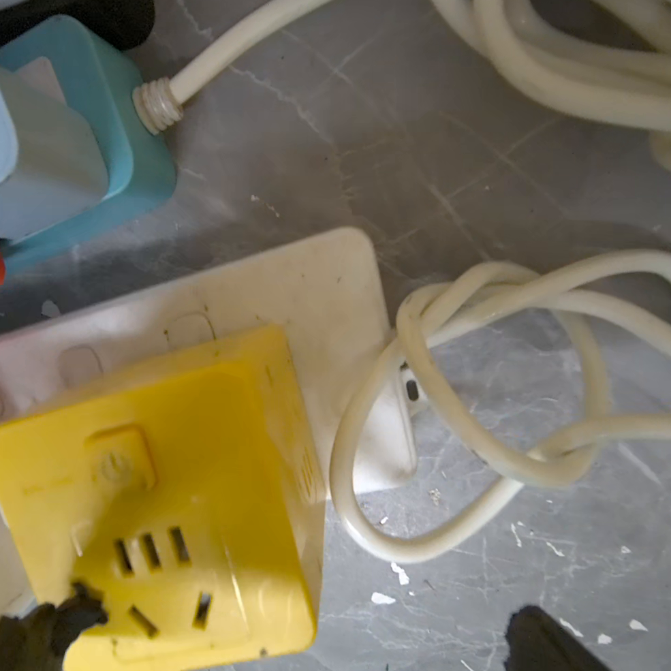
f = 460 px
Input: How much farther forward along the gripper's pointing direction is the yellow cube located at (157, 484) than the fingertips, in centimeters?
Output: 1.0cm
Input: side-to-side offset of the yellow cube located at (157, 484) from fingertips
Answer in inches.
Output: left by 0.9in
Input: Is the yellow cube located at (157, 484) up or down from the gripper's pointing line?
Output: up
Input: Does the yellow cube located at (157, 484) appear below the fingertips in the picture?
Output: no
